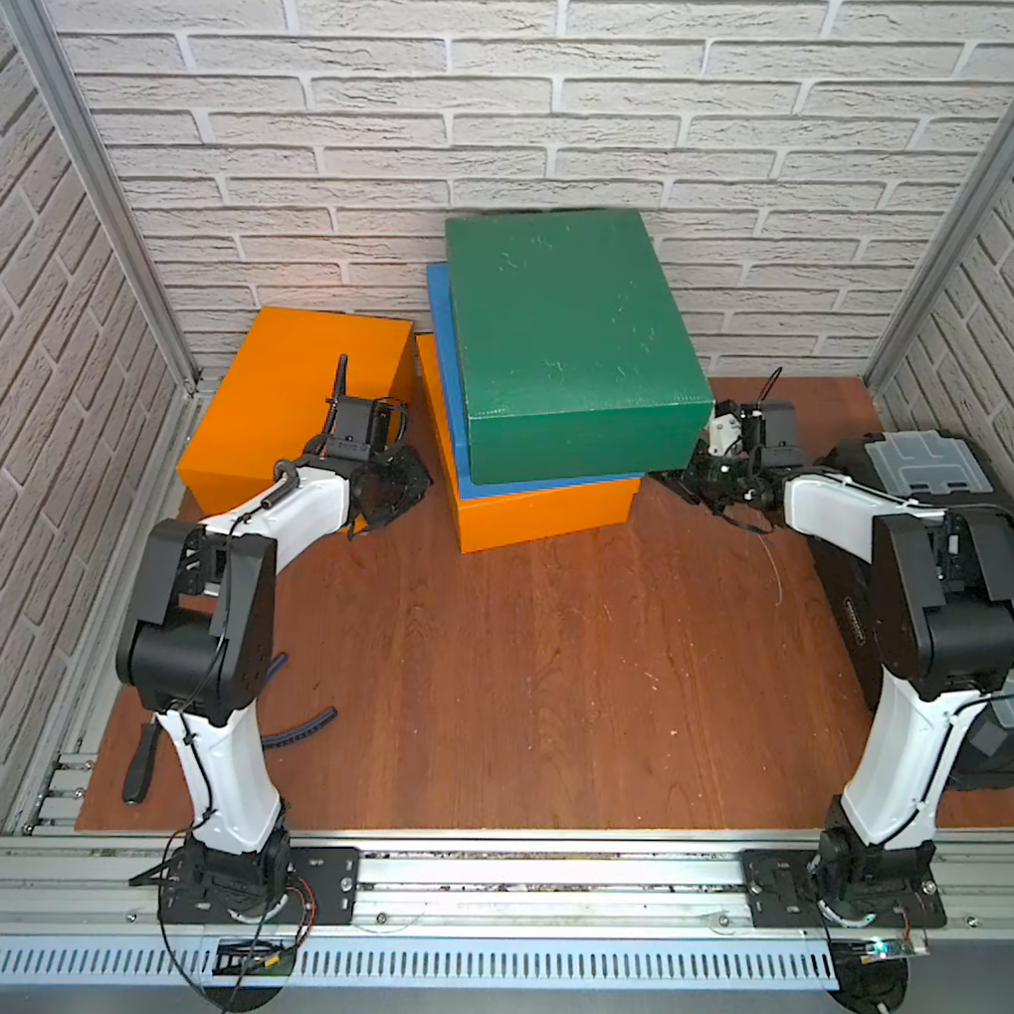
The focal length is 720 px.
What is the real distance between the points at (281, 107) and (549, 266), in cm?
40.7
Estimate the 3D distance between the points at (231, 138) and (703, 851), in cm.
104.0
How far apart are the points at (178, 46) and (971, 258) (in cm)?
109.3
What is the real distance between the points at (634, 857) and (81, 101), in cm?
111.2
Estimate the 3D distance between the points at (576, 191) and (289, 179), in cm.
40.0
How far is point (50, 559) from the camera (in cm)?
89.4
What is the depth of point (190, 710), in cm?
54.1
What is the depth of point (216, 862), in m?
0.64
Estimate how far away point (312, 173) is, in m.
0.99
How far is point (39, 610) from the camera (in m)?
0.88
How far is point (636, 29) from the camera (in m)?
0.84
